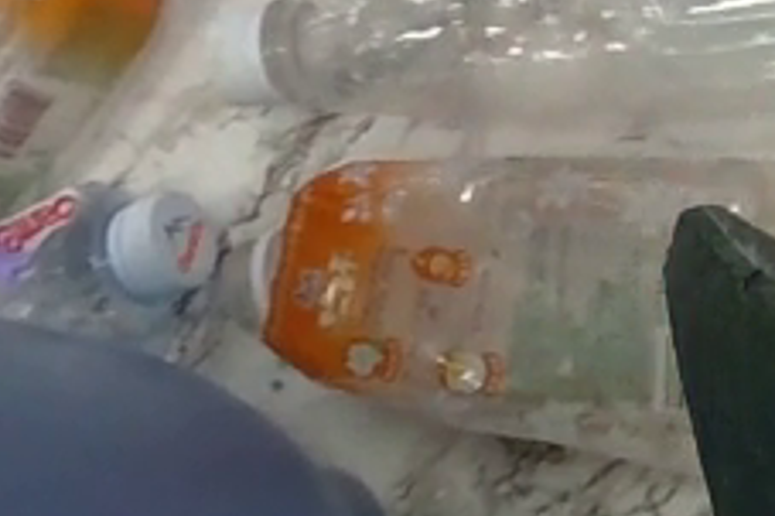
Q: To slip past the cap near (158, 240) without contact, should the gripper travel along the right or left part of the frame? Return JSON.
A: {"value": "right"}
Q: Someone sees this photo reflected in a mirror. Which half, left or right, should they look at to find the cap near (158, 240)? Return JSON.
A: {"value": "right"}
